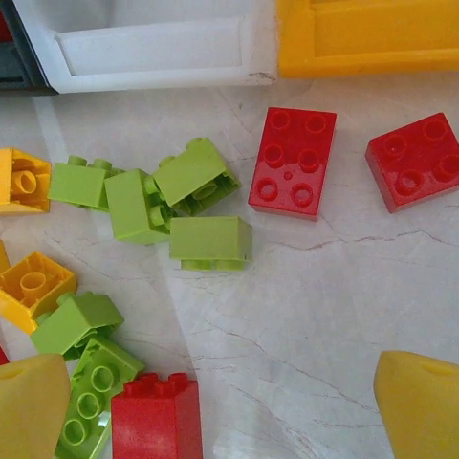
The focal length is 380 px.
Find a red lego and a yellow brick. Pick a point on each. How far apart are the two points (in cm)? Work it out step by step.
Red lego: at (417, 162), depth: about 15.5 cm
Yellow brick: at (3, 182), depth: about 20.3 cm
Offset in the image plane: about 19.9 cm
Depth offset = 20.3 - 15.5 = 4.8 cm
Distance = sqrt(offset in the image plane^2 + depth offset^2) = sqrt(19.9^2 + 4.8^2) = 20.5 cm
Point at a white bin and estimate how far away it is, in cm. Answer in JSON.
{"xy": [95, 45], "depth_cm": 18.2}
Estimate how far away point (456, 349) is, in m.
0.160
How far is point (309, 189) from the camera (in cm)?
16.6
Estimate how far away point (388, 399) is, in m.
0.087
